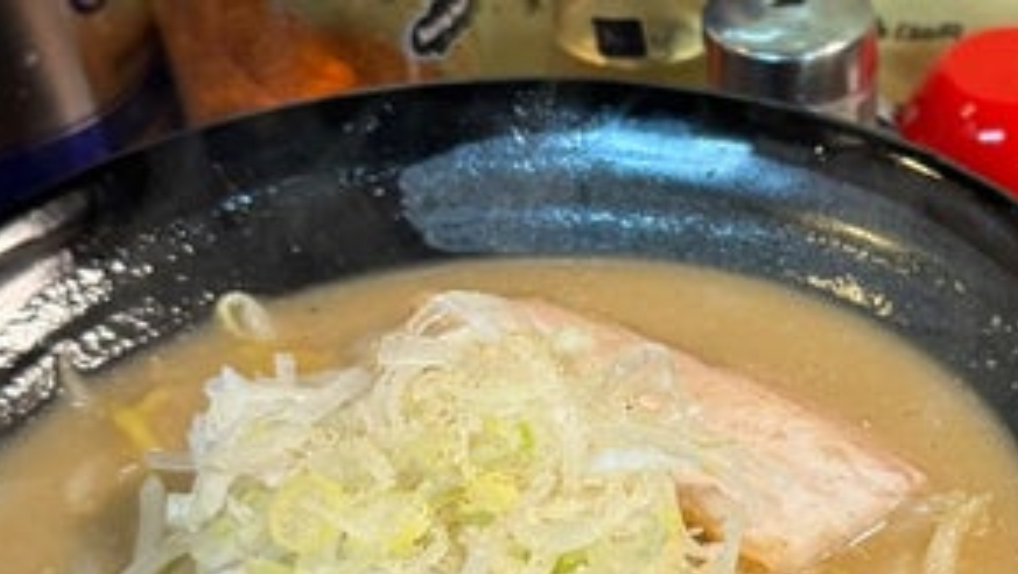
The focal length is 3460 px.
What is the depth value of the chashu pork slice located at (x=774, y=446), in millimeters? 629 mm
